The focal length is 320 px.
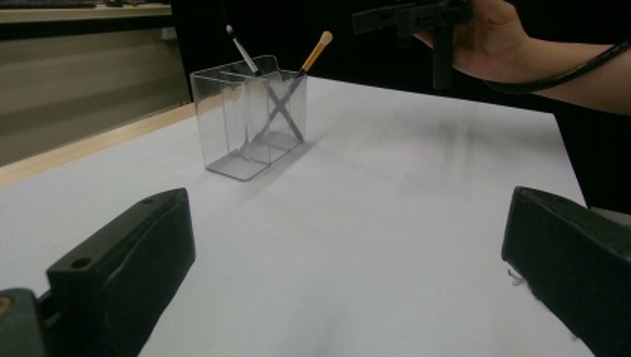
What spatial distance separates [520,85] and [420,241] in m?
0.265

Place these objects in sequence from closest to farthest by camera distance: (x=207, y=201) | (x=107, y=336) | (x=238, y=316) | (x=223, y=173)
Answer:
(x=107, y=336)
(x=238, y=316)
(x=207, y=201)
(x=223, y=173)

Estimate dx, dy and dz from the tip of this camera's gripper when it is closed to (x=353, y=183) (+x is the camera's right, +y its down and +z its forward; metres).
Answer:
(0.029, -0.002, 0.221)

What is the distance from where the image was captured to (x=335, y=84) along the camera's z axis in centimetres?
67.5

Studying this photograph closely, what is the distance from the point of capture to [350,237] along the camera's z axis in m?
0.263

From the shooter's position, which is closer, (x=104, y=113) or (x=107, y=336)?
(x=107, y=336)

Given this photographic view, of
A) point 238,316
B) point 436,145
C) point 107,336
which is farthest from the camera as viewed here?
point 436,145

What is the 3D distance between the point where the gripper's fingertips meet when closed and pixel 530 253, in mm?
57

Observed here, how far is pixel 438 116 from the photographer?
521mm

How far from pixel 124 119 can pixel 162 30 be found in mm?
491

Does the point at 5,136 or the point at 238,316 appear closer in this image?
the point at 238,316

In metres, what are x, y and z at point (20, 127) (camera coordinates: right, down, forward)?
(-1.122, -0.196, 1.216)

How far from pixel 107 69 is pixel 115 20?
0.440 meters

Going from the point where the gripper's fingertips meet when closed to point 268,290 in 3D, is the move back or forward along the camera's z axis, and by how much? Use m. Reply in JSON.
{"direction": "forward", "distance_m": 0.099}

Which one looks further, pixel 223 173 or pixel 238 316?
pixel 223 173

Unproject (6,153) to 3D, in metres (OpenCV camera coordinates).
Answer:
(-1.157, -0.093, 1.201)

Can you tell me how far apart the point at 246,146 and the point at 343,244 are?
134mm

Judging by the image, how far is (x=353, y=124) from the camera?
48.3 cm

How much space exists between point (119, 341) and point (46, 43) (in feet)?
5.334

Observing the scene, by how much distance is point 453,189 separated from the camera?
0.332m

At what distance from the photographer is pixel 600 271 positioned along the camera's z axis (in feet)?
0.217

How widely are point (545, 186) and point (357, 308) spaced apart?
272 millimetres

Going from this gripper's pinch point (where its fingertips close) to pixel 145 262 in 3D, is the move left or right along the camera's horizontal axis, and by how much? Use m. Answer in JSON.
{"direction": "left", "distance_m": 0.044}

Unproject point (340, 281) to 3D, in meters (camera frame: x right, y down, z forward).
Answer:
(0.017, 0.071, 0.221)

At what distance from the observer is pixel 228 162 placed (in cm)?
32.8

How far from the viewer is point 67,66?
1.301 m

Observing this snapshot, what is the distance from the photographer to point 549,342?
188 mm
